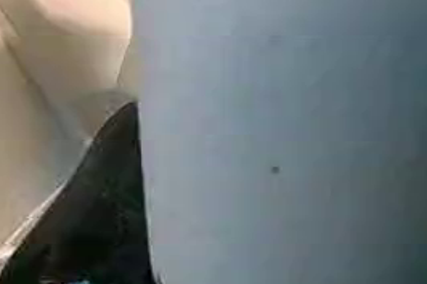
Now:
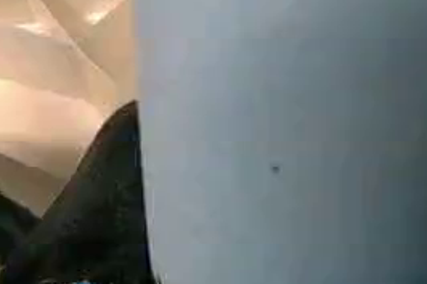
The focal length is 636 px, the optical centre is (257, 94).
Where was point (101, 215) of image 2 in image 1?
on the gripper
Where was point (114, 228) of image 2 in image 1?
on the gripper
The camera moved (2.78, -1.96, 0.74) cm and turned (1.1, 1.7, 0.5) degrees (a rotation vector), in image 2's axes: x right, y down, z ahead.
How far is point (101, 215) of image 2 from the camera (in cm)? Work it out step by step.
Match in image 1: it moves with the camera, so can't triangulate
Depth ≈ 7.9 cm
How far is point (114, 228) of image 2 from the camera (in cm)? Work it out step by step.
Match in image 1: it moves with the camera, so can't triangulate
Depth ≈ 7.7 cm
